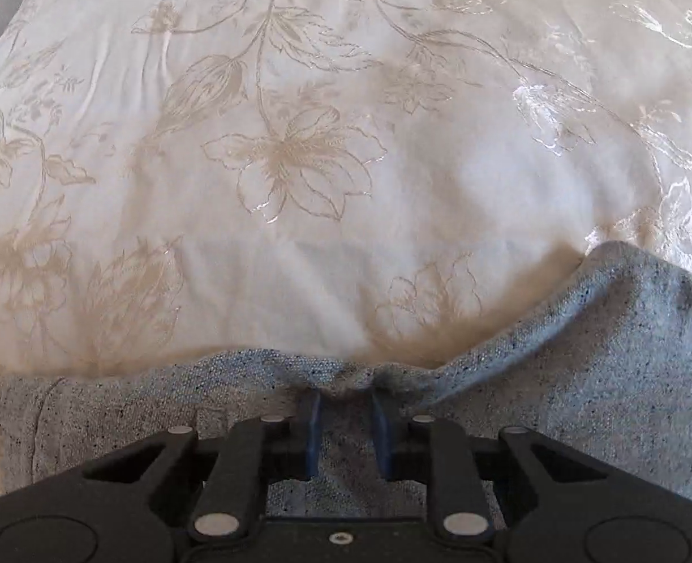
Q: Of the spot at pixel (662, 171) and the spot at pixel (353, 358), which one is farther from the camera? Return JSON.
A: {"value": "spot at pixel (662, 171)"}
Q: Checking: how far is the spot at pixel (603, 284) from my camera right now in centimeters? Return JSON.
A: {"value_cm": 13.9}
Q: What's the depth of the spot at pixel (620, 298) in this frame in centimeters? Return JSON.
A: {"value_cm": 13.6}
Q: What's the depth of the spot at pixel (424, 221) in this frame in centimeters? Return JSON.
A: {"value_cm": 16.6}
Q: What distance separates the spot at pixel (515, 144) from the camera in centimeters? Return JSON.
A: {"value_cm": 18.0}
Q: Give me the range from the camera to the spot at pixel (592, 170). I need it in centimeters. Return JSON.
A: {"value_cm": 17.4}
